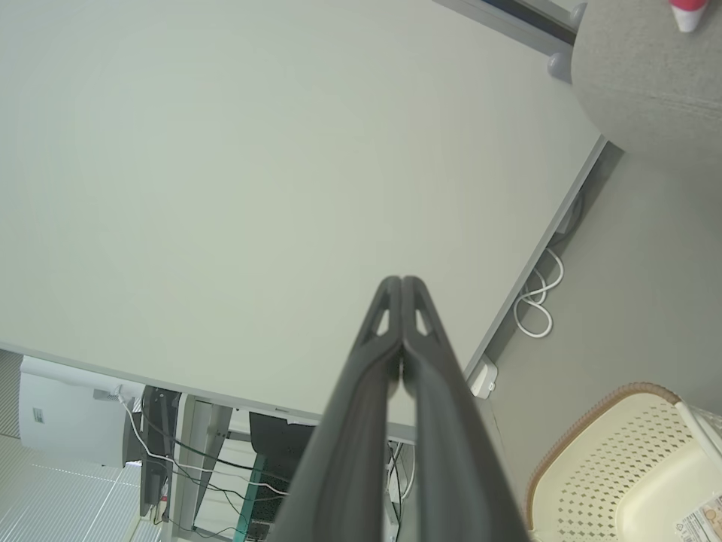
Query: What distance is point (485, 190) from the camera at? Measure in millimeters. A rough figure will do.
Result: 714 millimetres.
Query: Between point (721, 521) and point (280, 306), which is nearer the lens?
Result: Point (721, 521).
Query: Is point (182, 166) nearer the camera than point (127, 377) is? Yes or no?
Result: Yes.
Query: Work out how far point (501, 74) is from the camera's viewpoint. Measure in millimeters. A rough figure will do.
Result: 616 millimetres.
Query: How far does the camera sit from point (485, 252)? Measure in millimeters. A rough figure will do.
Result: 779 millimetres.
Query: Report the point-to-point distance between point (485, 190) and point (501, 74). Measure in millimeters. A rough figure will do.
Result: 209 millimetres.
